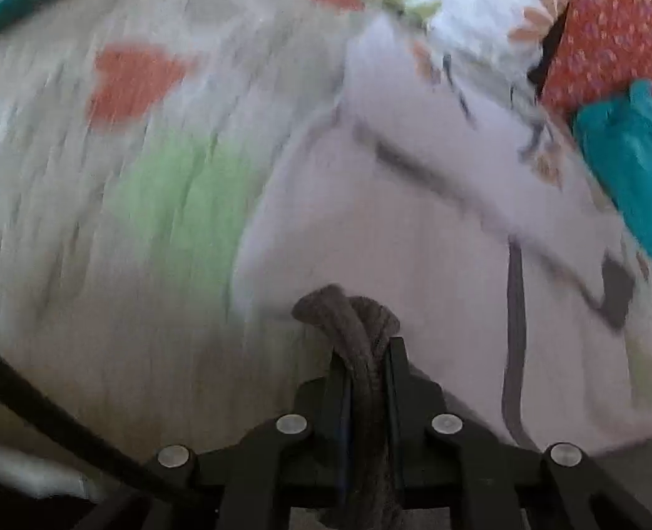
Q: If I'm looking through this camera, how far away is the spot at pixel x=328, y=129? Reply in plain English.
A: By my estimate, the spot at pixel x=328, y=129 is 29.4 cm from the camera.
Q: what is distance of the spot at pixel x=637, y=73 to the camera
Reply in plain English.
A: The z-distance from the camera to the spot at pixel x=637, y=73 is 49.8 cm.
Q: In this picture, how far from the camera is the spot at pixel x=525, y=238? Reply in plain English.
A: The spot at pixel x=525, y=238 is at a depth of 34.4 cm.
